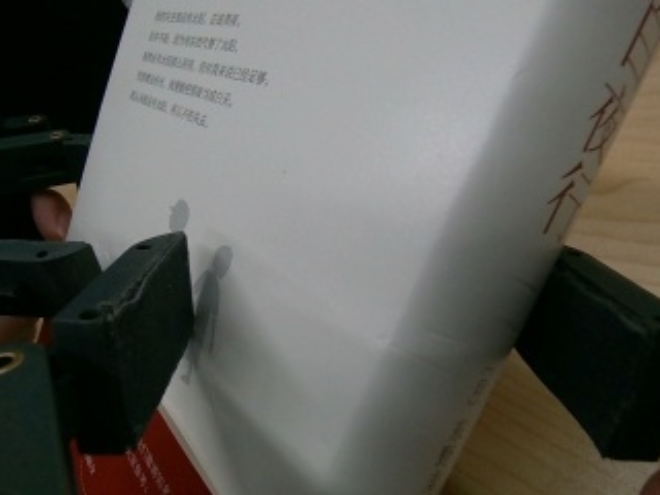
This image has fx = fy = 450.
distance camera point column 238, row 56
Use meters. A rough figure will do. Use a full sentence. Point column 238, row 56 has a depth from the camera of 0.10 meters.
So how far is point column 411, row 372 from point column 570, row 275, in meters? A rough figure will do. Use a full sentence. The segment joining point column 411, row 372 and point column 570, row 275 has a length of 0.03 meters.
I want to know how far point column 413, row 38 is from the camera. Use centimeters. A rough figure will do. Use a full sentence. Point column 413, row 38 appears at a camera distance of 7 centimeters.
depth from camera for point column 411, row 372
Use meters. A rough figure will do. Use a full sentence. Measured from the camera, point column 411, row 372 is 0.07 meters away.
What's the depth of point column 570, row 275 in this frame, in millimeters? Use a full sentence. Seen from the camera, point column 570, row 275 lies at a depth of 77 millimeters.
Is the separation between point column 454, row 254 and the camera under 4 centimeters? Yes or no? no
